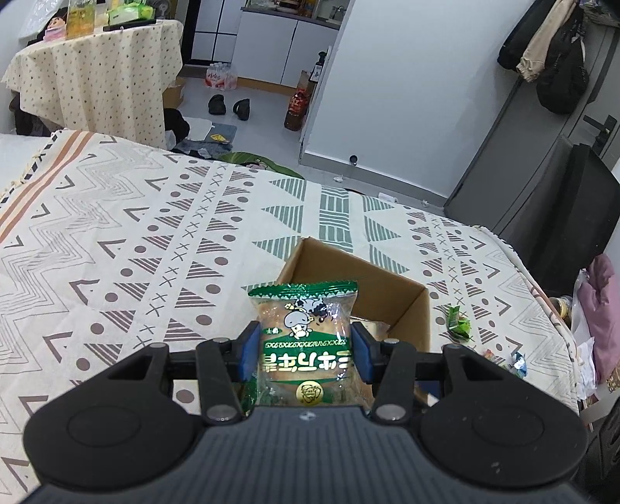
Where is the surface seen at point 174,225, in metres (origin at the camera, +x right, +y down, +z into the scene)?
(-0.197, -0.050, 0.399)

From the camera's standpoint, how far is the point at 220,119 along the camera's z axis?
5.409 feet

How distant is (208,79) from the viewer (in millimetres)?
1962

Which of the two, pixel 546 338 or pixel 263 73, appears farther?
pixel 263 73

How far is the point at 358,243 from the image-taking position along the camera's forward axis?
465 mm

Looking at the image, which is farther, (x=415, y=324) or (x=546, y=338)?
(x=546, y=338)

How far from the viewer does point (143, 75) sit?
22.49 inches

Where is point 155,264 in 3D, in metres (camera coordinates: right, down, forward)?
(-0.198, 0.007, 0.343)

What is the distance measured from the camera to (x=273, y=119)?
1.799 meters

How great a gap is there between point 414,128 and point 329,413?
1.535 metres

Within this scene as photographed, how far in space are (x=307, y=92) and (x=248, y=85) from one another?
3.017ft

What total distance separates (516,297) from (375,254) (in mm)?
318

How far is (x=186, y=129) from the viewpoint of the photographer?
4.539 ft

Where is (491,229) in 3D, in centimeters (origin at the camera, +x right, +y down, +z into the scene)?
(88.9, -14.0, 116.8)

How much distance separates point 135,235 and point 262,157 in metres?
1.172

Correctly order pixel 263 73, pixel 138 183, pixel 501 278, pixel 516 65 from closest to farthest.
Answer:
1. pixel 138 183
2. pixel 501 278
3. pixel 516 65
4. pixel 263 73

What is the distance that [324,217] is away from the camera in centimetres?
49.9

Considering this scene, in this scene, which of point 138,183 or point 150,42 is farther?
point 150,42

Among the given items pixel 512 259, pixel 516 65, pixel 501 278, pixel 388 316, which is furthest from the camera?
pixel 516 65

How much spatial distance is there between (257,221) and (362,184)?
1.205 meters

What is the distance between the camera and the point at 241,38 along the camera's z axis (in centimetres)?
188.8

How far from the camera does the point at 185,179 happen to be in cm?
47.4

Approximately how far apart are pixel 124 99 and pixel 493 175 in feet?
5.092
